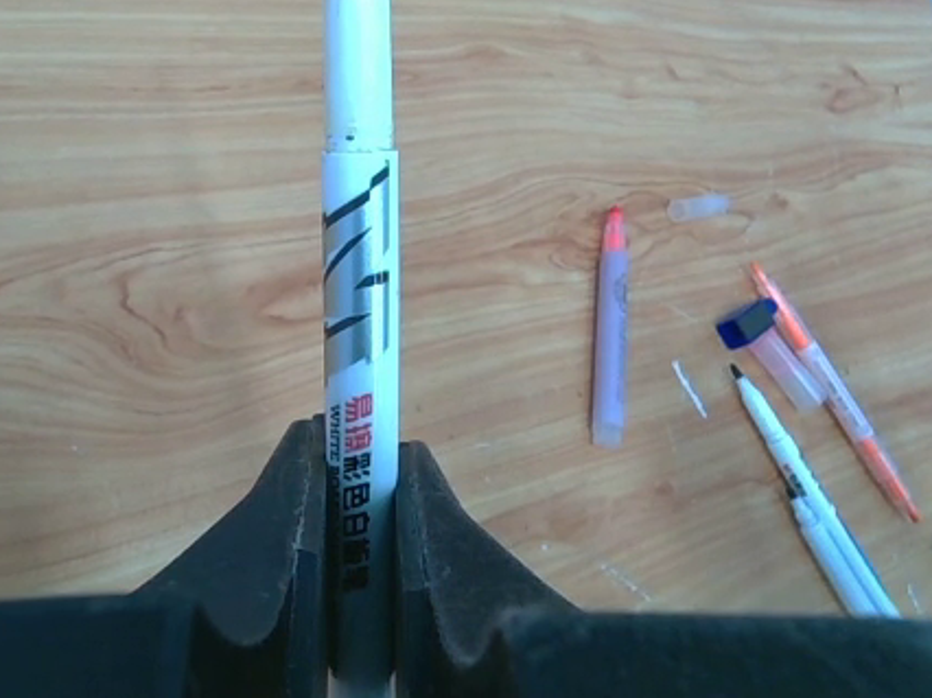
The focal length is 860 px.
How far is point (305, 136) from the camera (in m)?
0.304
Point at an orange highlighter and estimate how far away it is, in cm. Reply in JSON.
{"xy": [845, 405], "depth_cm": 37.8}
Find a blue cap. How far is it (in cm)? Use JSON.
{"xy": [753, 318], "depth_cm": 36.5}
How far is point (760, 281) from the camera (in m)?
0.387
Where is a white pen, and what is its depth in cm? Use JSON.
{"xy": [359, 163], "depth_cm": 10.4}
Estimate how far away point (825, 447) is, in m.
0.376
